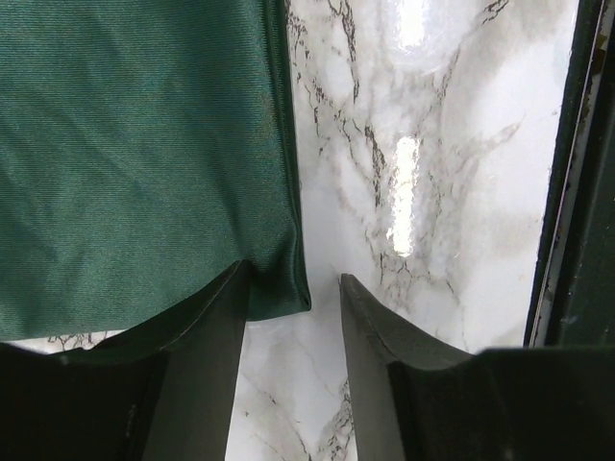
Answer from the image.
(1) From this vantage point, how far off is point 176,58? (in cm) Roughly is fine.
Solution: 13 cm
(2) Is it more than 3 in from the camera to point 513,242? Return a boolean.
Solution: true
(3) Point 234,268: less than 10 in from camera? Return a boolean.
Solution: true
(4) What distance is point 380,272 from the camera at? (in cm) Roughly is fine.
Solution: 16 cm
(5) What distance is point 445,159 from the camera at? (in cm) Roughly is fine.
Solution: 14 cm
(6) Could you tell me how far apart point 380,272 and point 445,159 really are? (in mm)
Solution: 51 mm
